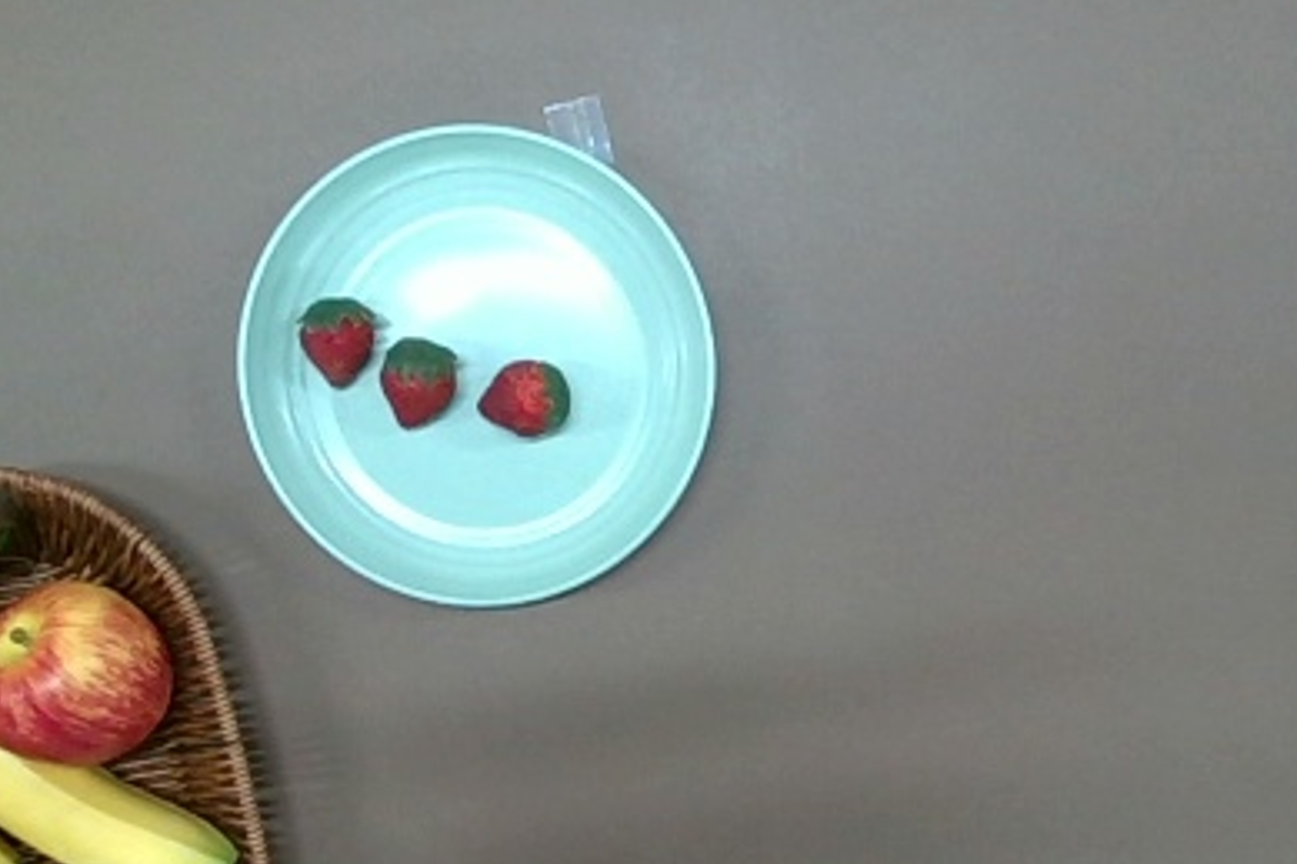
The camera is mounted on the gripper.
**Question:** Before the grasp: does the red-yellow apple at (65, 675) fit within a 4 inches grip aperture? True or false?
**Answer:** True

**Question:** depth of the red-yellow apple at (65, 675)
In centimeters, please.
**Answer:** It's roughly 50.6 centimeters from the lens.

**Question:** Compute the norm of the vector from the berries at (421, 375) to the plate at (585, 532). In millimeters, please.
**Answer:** Looks like 95 millimeters.

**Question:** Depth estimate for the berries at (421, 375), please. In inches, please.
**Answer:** About 21.0 inches.

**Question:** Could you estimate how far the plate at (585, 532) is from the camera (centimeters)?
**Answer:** Its depth is about 55.8 centimeters.

